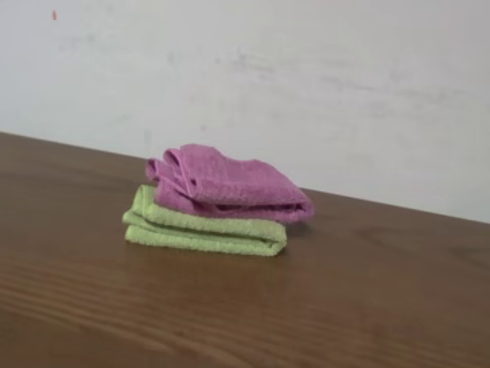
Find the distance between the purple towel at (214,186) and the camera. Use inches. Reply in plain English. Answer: Seen from the camera, the purple towel at (214,186) lies at a depth of 16.5 inches.
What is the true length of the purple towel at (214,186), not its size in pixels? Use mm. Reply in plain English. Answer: The longest side of the purple towel at (214,186) is approximately 167 millimeters.
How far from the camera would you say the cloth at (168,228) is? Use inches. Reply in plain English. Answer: Seen from the camera, the cloth at (168,228) lies at a depth of 17.2 inches.
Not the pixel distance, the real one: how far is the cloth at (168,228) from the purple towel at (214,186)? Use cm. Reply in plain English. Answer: Measured point to point, the cloth at (168,228) and the purple towel at (214,186) are 6.4 centimeters apart.
